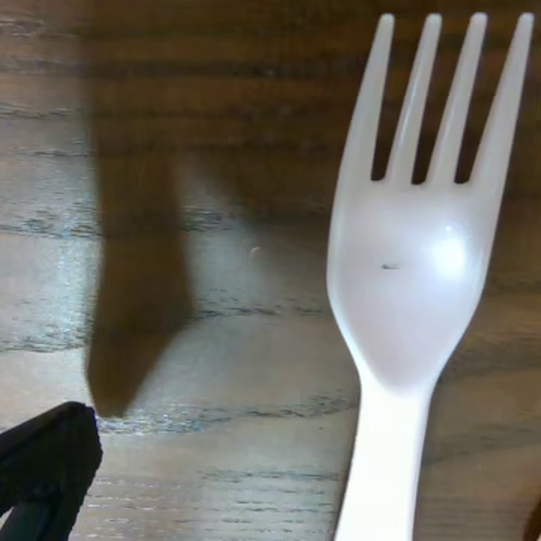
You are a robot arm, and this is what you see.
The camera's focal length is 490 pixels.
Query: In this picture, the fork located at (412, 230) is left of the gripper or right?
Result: right
